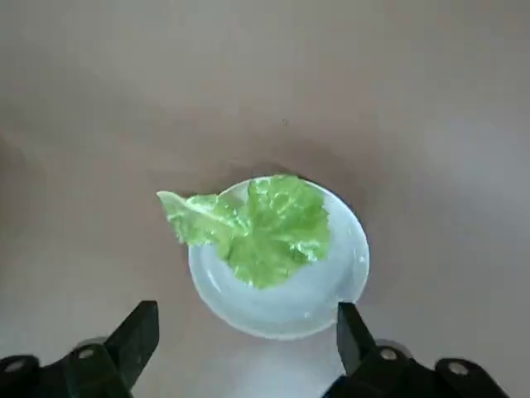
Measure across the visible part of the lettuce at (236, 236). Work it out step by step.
True size ≈ 14.1 cm
Edge pixels: (187, 243), (327, 224)
Size in the image = √((327 − 187)² + (243 − 224)²) = 141 px
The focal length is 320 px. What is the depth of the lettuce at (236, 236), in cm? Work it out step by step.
Distance = focal length × true size / size in the image = 320 × 14.1 / 141 = 32.0 cm
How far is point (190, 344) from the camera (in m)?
0.39
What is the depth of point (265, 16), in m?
0.27
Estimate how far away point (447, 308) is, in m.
0.35
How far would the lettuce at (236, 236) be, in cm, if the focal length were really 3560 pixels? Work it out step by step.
Distance = focal length × true size / size in the image = 3560 × 14.1 / 141 = 356.0 cm
